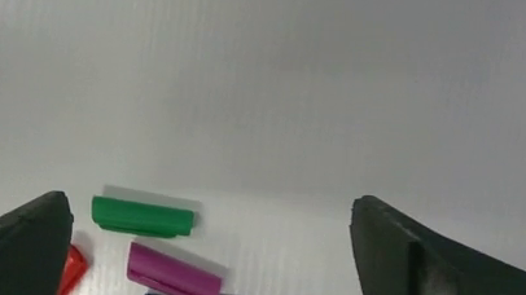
Give the lateral move that would center the gripper on the green cap @ [114, 215]. (Unit: inches) Just the number. Count right as positive.
-1.7
what's the side-to-side gap from the fingers to the purple cap @ [152, 268]
(Unit: inches) Just the number. Positive means right.
-1.1
In the direction the gripper is pointing, how far off is the purple cap @ [152, 268] (inches)? Just the number.
0.4
